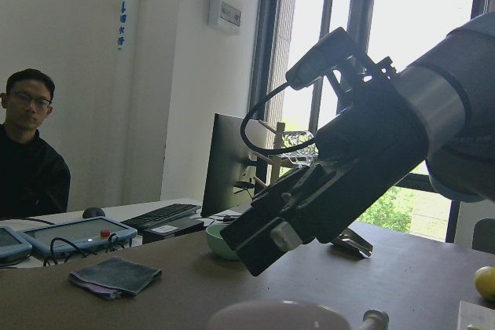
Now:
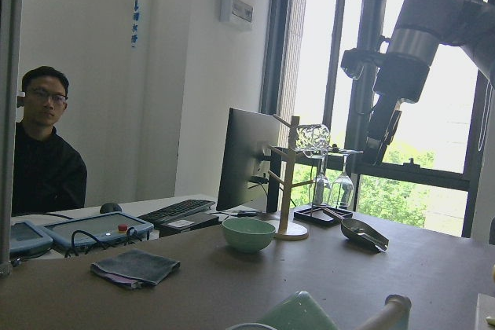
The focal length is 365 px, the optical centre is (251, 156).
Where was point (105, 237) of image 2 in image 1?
[87, 243]
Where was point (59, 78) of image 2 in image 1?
[44, 81]
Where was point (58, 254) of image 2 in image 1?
[37, 262]
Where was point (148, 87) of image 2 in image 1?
[135, 90]
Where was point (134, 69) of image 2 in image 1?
[121, 71]
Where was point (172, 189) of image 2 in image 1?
[158, 192]
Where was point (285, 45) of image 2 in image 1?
[273, 49]
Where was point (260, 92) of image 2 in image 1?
[248, 96]
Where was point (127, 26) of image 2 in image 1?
[114, 28]
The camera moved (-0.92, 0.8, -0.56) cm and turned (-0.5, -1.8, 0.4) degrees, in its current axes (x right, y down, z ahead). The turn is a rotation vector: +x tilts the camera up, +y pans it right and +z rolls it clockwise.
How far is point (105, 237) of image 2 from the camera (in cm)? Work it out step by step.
Match in image 1: (87, 243)
Lens distortion: small
Without the rotation = (87, 243) rotated by (0.5, 1.8, -0.4) degrees = (101, 240)
Disparity in x = 101 - 105 = -4 px, too small to triangulate
Depth by eye ~ 107.3 cm
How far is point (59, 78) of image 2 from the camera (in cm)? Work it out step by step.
Match in image 1: (44, 81)
Lens distortion: small
Without the rotation = (44, 81) rotated by (0.5, 1.8, -0.4) degrees = (58, 80)
Disparity in y = 80 - 78 = 2 px, too small to triangulate
Depth by eye ~ 152.3 cm
